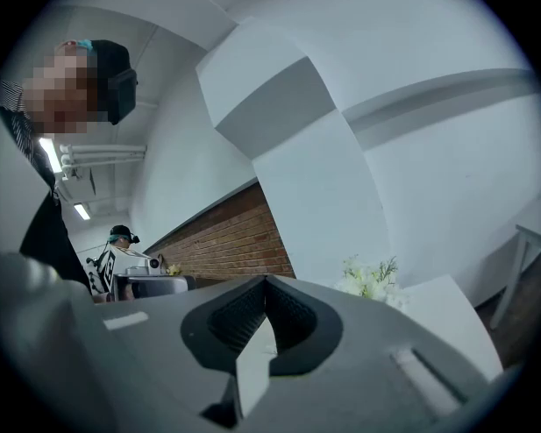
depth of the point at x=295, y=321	7.3 centimetres
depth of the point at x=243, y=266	91.8 centimetres
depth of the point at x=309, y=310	6.3 centimetres
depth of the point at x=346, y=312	5.4 centimetres
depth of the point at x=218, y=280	114.3 centimetres
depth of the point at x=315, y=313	5.9 centimetres
